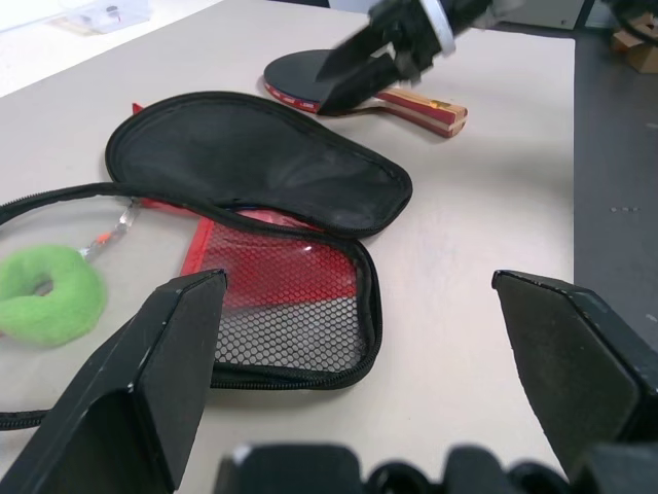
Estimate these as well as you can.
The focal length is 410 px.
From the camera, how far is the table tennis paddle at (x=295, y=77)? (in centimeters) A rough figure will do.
48
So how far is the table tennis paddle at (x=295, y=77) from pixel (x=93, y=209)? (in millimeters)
285
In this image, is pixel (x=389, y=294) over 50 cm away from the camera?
nope
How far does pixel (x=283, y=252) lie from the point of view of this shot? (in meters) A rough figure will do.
0.27
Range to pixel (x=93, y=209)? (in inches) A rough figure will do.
12
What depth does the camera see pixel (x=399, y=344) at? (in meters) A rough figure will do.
0.24
